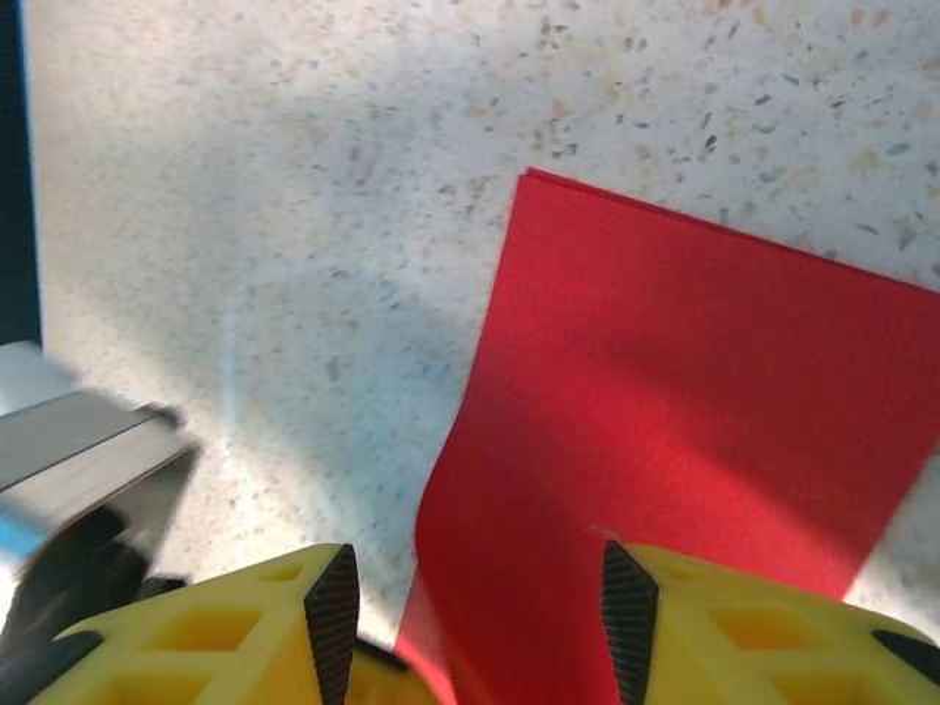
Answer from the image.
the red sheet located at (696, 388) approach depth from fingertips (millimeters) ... 31
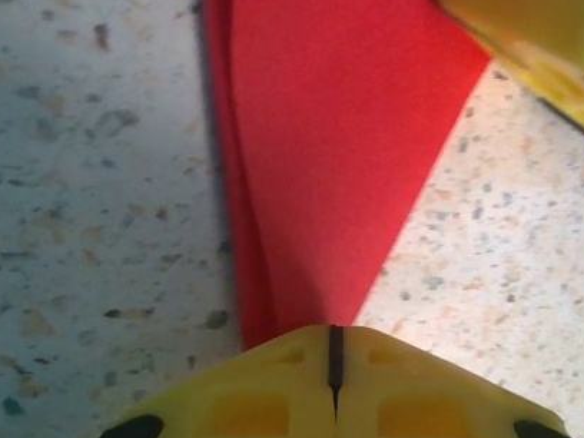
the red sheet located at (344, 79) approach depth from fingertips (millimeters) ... 27
